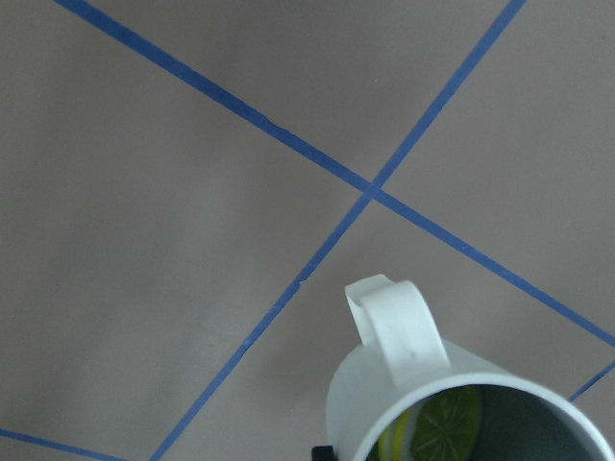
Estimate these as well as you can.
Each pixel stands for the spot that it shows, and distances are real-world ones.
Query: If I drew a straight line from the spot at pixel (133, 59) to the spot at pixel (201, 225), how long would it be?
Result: approximately 12.6 cm
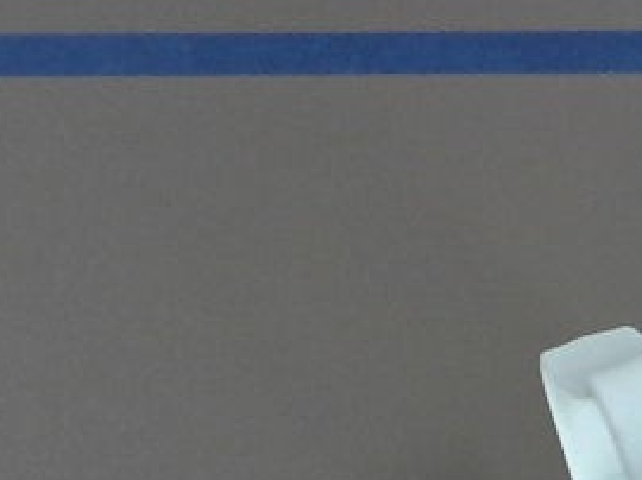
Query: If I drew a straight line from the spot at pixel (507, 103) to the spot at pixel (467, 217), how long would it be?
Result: approximately 2.8 cm
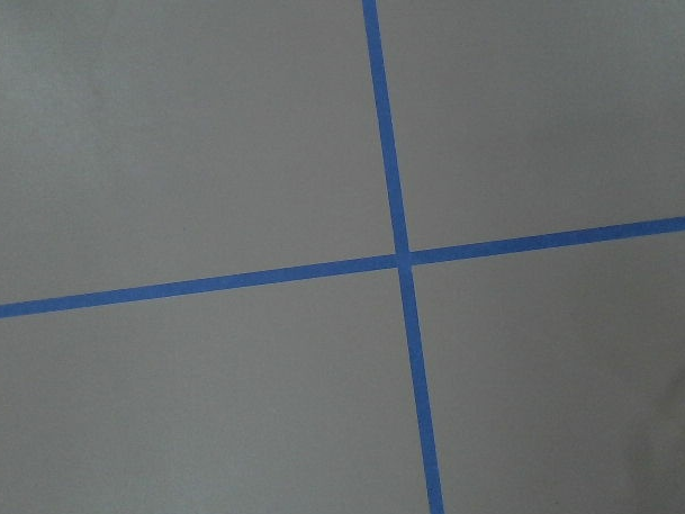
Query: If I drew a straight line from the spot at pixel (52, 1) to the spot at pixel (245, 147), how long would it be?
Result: approximately 19.3 cm
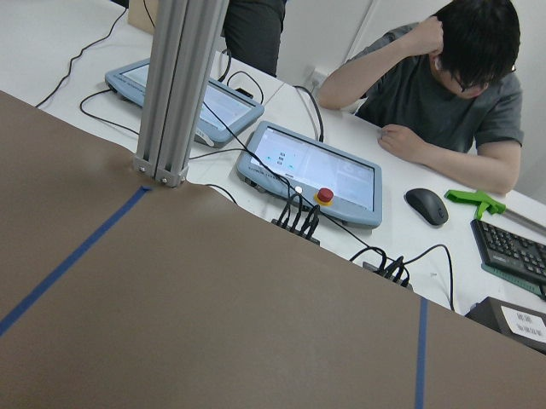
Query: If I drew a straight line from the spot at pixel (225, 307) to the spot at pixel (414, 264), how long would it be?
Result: approximately 45.3 cm
